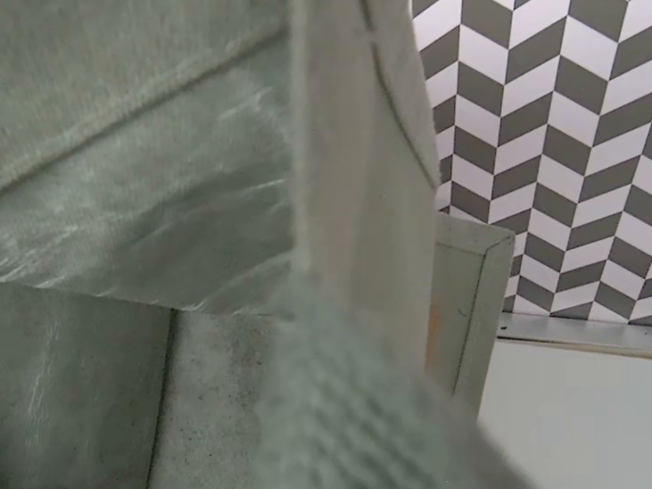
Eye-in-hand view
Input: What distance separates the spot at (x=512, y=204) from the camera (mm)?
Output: 403 millimeters
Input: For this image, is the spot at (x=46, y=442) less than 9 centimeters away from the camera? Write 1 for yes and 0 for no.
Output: 0
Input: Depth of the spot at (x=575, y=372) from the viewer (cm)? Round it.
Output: 48 centimeters
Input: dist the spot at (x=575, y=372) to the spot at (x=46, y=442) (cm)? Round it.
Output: 39 centimeters
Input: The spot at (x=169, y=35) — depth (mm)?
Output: 74 millimeters
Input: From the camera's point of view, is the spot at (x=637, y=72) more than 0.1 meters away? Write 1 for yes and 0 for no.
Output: 1
